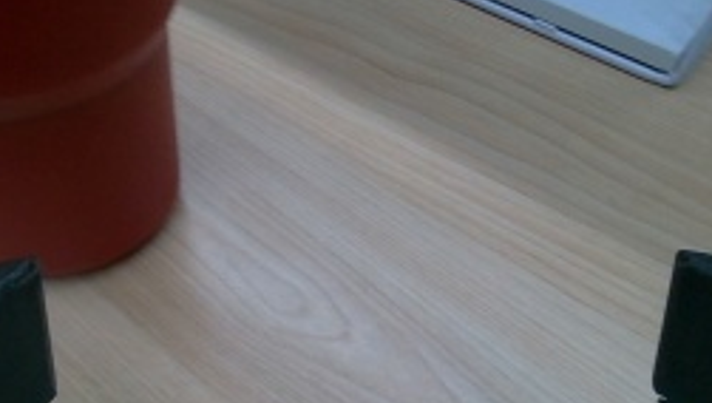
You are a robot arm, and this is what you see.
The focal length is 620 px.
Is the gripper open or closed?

It is open.

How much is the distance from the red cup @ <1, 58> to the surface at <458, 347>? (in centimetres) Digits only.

13.1

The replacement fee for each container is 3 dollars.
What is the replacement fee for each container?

3 dollars

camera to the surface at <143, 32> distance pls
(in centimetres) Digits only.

13.3

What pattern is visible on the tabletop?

The tabletop displays a light wood grain with curved and streaked lines.

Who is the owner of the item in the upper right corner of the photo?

The photo does not show this.

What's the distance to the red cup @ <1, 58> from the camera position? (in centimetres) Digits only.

11.3

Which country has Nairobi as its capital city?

Kenya

